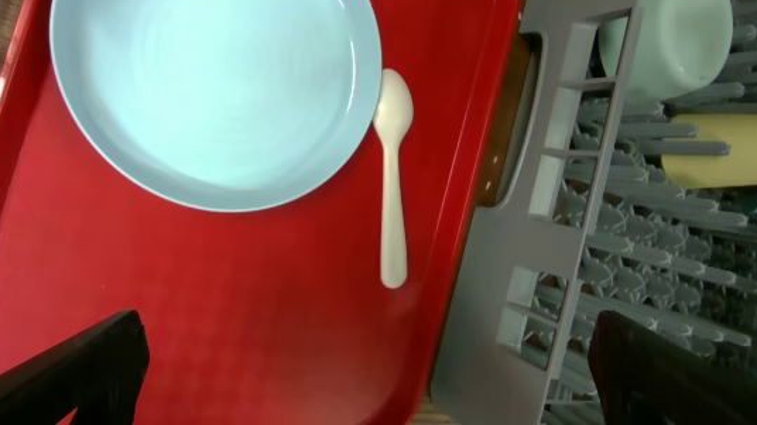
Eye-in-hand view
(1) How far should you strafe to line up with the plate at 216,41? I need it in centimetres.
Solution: About 9.3cm left.
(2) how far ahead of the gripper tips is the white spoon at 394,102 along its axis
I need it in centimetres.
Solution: About 24.3cm, forward only.
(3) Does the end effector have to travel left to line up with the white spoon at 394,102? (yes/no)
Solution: no
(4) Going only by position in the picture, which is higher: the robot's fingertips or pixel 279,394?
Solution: The robot's fingertips are higher in the picture.
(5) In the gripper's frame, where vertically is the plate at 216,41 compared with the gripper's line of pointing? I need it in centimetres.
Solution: That's 2.2cm up, gripper frame.
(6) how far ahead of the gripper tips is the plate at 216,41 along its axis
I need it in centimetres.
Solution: 21.2cm or so.
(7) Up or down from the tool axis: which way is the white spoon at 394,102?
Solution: Shift down.
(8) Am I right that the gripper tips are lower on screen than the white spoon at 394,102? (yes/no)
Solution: Yes.
